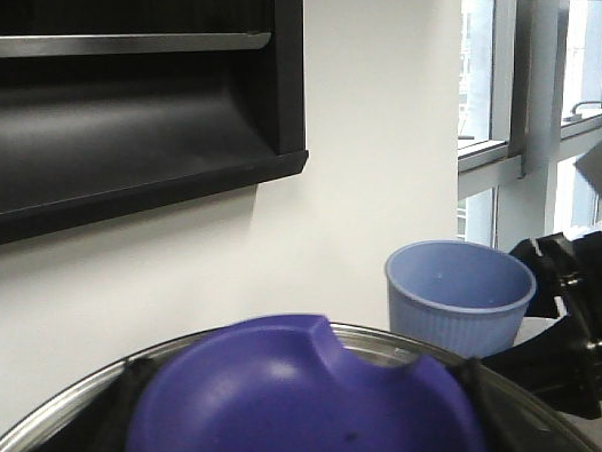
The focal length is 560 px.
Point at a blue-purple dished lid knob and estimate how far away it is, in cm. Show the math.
Position in the image: (269, 435)
Edges: (129, 426), (478, 426)
Size in the image = 478 − 129 = 349 px
Physical size ≈ 5.1 cm
Depth = focal length × physical size ÷ size in the image = 560 × 5.1 ÷ 349 = 8.2 cm
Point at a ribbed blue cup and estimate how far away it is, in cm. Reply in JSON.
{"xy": [459, 295], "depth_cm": 35.2}
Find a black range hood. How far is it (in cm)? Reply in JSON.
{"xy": [88, 109], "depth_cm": 43.1}
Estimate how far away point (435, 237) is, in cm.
85.9
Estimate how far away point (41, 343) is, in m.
0.466
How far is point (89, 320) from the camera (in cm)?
49.2
